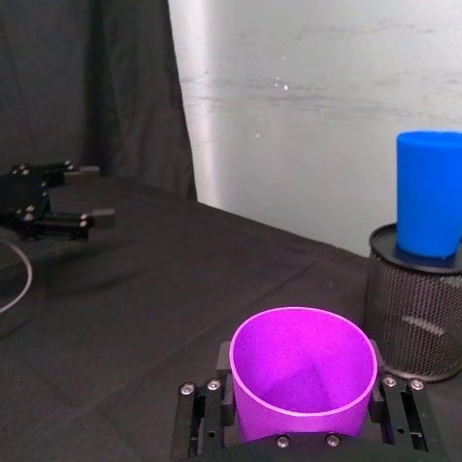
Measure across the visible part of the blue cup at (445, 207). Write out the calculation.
Physical span ≈ 9.5 cm
Edges: (445, 132), (445, 257)
Span in pixels = 257 - 132 = 125 px
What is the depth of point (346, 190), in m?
0.805
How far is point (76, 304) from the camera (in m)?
0.384
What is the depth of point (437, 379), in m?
0.285
